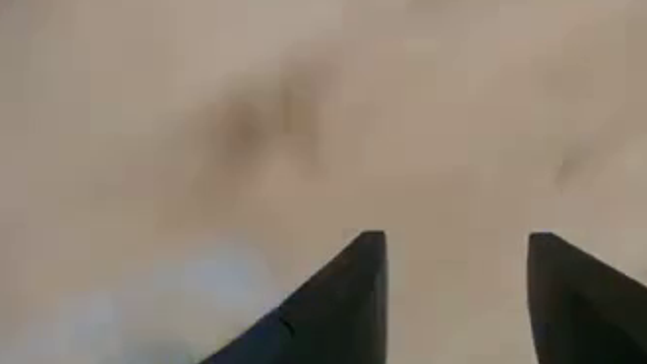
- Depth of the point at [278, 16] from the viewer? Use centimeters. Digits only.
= 23.8
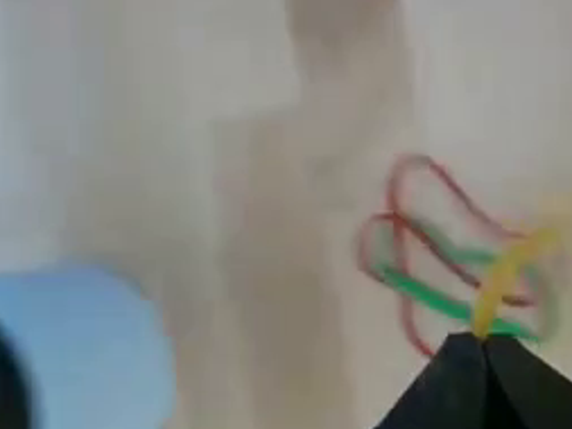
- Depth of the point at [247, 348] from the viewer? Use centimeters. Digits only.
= 31.4
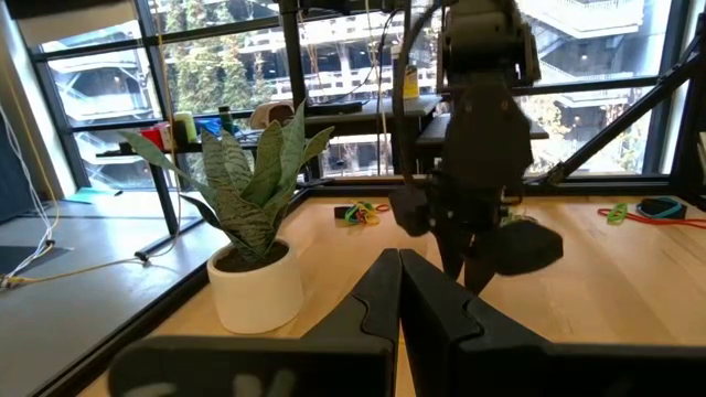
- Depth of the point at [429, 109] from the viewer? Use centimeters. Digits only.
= 109.6
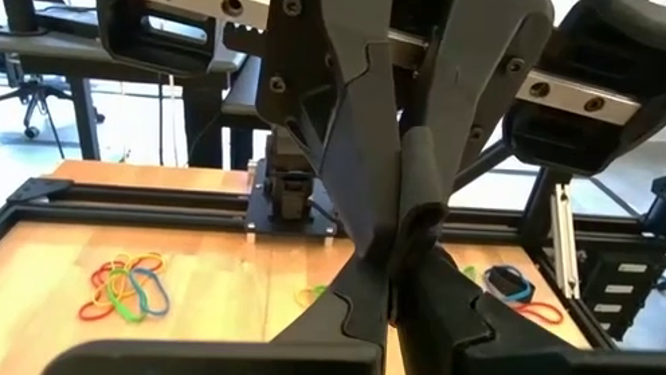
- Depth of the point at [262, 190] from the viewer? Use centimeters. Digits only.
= 67.2
